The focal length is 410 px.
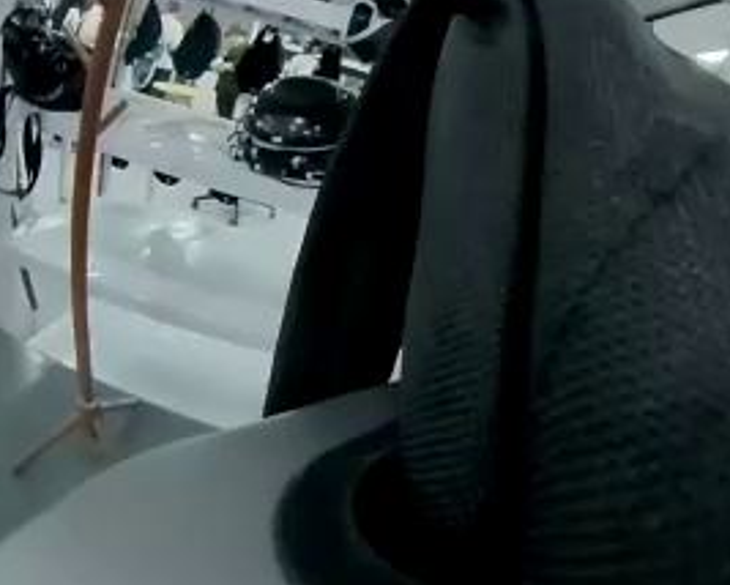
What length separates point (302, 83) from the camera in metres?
1.05

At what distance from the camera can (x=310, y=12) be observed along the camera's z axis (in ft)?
2.55

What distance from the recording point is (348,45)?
75.5cm

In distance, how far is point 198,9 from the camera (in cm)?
134.2

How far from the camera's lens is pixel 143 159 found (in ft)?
3.25

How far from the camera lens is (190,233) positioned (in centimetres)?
159.2

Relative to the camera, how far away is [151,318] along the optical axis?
3.917ft

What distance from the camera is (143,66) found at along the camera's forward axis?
145.3cm

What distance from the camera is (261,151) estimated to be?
1.00m
